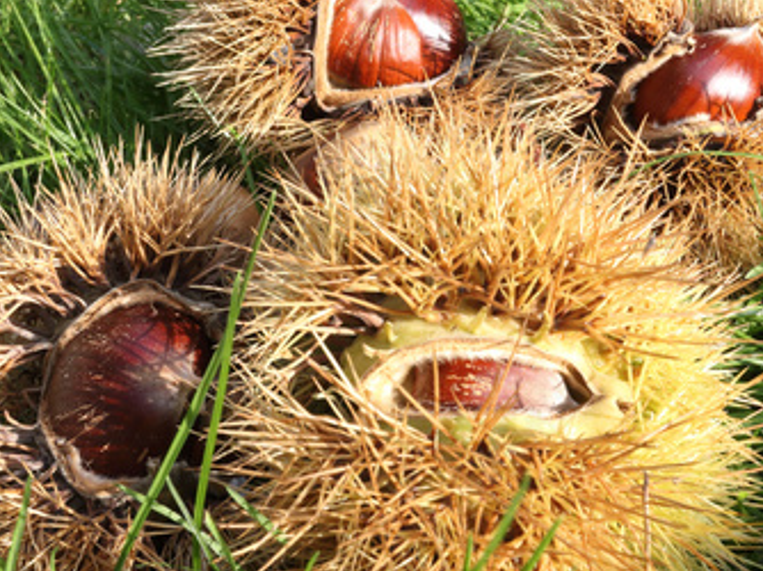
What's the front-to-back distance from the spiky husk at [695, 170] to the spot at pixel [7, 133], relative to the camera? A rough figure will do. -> Around 5 centimeters
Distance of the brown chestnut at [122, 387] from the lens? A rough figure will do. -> Around 19 centimeters
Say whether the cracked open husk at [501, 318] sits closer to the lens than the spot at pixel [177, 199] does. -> Yes
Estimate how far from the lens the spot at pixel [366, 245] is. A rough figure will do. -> Around 18 centimeters
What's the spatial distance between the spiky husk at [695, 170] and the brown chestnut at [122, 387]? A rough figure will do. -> Around 11 centimeters
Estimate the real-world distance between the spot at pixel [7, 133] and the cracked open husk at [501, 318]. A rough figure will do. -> Around 14 centimeters
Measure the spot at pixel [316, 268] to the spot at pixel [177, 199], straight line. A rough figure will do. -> Around 4 centimeters
